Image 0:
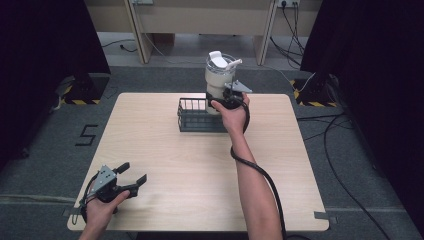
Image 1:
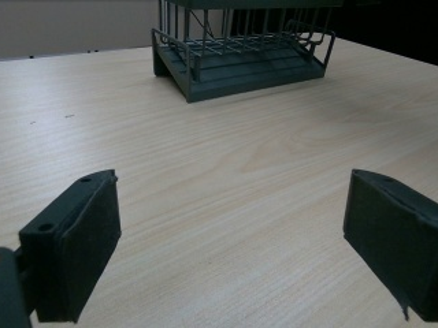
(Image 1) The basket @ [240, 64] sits 41.2 cm from the camera.
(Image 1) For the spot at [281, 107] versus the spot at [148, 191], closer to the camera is the spot at [148, 191].
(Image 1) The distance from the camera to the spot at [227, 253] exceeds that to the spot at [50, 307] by 12.0 cm.
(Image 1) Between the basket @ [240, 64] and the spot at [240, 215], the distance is 26.3 cm.
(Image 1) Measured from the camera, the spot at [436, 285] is 6.9 cm away.
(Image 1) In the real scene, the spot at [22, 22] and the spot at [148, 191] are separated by 174.9 cm, point to point.
